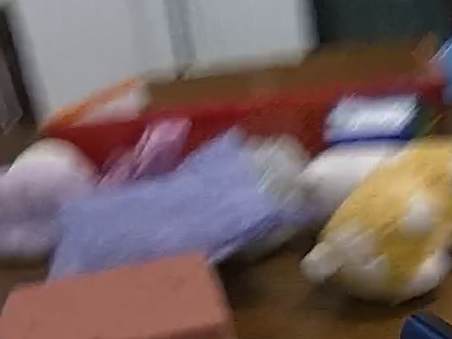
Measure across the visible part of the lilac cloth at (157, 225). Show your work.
Real size ≈ 11.9 cm
Edges: (50, 271), (258, 182)
Apparent size = √((258 − 50)² + (271 − 182)²) = 226 px
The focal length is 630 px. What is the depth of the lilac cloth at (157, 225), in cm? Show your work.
Distance from the camera = focal length × real size / apparent size = 630 × 11.9 / 226 = 33.2 cm
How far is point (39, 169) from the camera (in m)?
0.412
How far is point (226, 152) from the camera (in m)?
0.346
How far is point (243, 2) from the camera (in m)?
2.058
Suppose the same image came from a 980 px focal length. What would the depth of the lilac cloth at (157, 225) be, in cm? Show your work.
Distance from the camera = focal length × real size / apparent size = 980 × 11.9 / 226 = 51.6 cm
